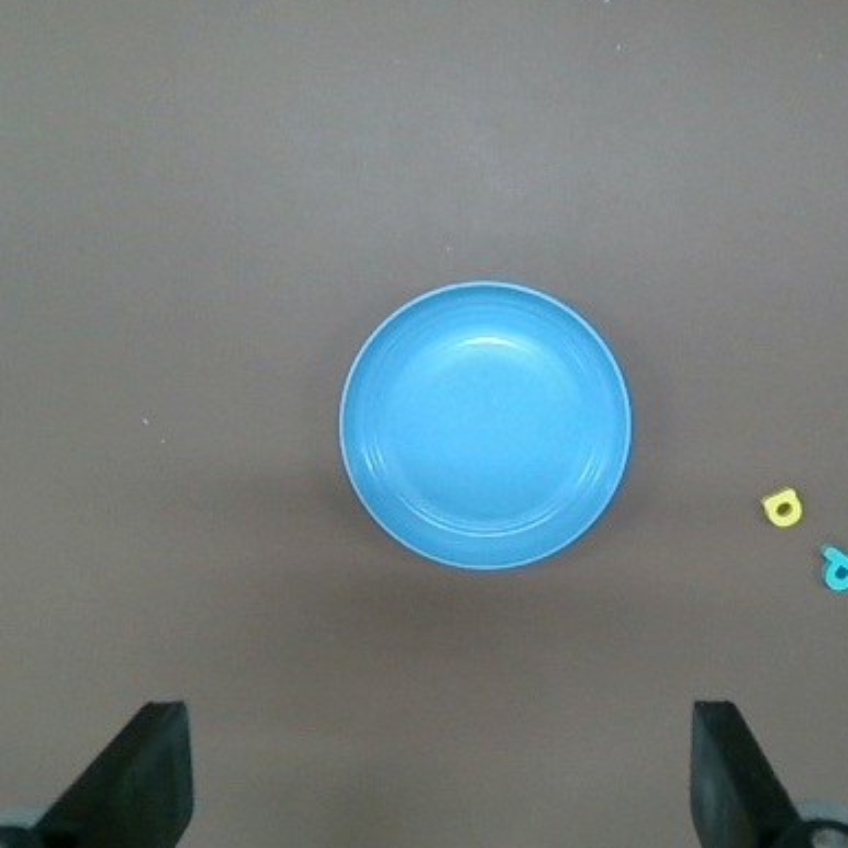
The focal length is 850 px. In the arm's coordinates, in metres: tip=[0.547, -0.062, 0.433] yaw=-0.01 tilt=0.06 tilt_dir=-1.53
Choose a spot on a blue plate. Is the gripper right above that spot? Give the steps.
Blue plate: at (483, 410)
Spot straight below the gripper: (481, 397)
Gap right in the picture: about 0.001 m
Gap up in the picture: about -0.009 m
Picture right, in the arm's axes = (cos(yaw), sin(yaw)) = (cos(-0.01), sin(-0.01)) = (1.000, -0.010)
Picture up, in the arm's axes = (-sin(yaw), cos(yaw)) = (0.010, 1.000)
Move = gap right * picture right + gap up * picture up = 0.001 * (1.000, -0.010) + (-0.009) * (0.010, 1.000) = (0.001, -0.009) m
Target = tip + move = (0.547, -0.062) + (0.001, -0.009) = (0.548, -0.071) m
Length of the move = sqrt(0.001^2 + (-0.009)^2) = 0.009 m
Lined up (within 0.02 m)? 0.009 < 0.02, so yes
